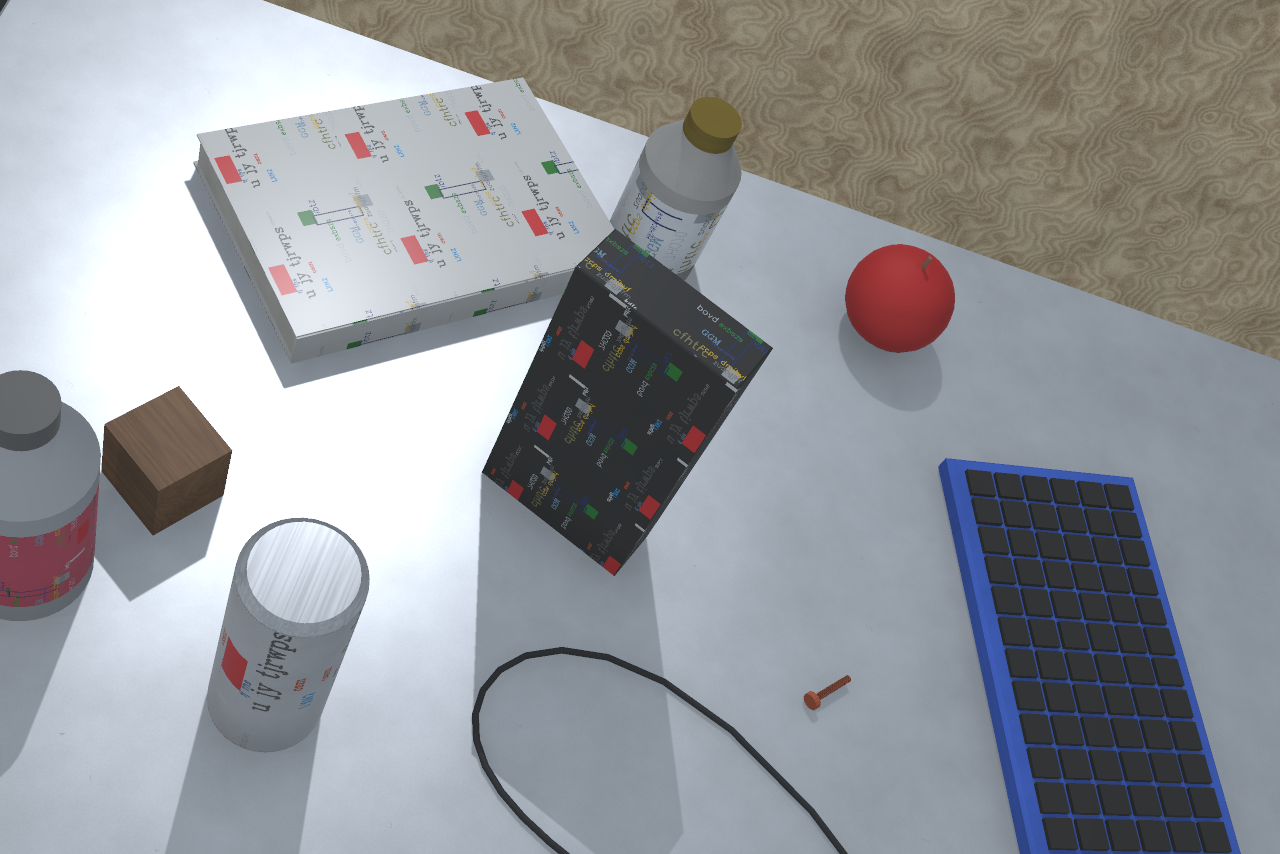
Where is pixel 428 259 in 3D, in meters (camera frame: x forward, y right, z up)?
(0.861, -0.117, 0.093)

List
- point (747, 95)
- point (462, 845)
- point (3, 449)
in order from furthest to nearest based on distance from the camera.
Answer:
point (747, 95), point (462, 845), point (3, 449)

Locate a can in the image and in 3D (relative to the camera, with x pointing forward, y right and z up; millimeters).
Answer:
(285, 632), at (605, -138, -80)

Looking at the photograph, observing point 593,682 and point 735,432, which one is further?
point 735,432

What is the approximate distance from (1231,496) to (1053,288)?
178 millimetres

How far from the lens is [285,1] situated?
4.373ft

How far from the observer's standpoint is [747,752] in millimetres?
788

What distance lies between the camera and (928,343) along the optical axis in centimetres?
94.3

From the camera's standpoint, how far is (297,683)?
64.5cm

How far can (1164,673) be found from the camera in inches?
34.57

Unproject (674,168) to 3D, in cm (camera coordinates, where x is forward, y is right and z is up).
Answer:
(86.2, 1.9, 14.3)

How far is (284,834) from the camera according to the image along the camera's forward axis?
69.4cm

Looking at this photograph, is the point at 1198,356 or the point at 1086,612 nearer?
the point at 1086,612

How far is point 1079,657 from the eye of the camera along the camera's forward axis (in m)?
0.865

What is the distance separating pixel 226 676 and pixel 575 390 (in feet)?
0.674

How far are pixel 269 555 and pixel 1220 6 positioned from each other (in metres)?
0.909

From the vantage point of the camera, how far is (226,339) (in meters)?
0.821

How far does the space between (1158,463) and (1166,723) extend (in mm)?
195

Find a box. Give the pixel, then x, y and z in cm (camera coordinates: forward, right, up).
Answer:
(621,400), at (72.3, -0.9, 1.2)
